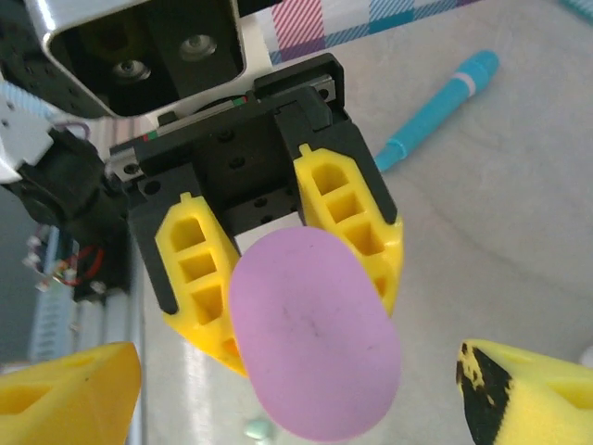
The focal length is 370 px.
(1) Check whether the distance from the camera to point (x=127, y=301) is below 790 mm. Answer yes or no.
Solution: Yes.
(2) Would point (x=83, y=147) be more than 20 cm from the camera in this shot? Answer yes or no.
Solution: Yes.
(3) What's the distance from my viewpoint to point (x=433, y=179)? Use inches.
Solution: 17.3 in.
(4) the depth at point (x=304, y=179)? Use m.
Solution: 0.122 m.
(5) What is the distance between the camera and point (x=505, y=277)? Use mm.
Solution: 359 mm.
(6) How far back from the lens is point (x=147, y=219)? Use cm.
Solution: 12.0 cm.
